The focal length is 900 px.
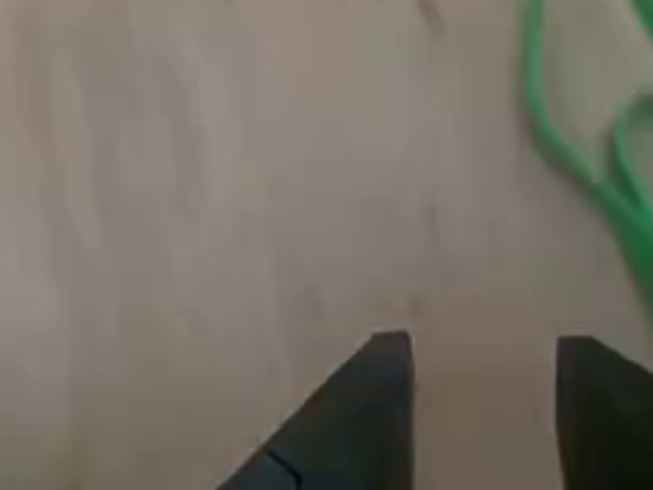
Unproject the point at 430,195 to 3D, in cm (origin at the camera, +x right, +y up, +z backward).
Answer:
(1.5, 0.7, -12.8)

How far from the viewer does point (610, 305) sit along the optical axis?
0.406 feet

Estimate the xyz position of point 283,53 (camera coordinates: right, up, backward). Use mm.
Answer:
(-6, 28, -133)

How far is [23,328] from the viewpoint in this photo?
133 mm

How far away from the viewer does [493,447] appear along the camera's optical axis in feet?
0.406

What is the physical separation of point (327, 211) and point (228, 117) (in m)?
0.020

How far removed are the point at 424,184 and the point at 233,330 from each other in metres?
0.034

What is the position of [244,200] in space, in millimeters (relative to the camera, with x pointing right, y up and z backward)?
(-11, 6, -131)

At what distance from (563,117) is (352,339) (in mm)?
44

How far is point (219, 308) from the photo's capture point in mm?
130

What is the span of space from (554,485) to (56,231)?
0.079 metres

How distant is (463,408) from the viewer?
0.125 meters

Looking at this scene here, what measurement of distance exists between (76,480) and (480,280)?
0.063 metres

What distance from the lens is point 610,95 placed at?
0.417 feet

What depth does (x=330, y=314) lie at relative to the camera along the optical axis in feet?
0.421

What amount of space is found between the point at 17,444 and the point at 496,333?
6.9 cm

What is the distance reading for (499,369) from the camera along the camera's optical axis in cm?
12.5

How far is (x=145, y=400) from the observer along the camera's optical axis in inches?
5.11
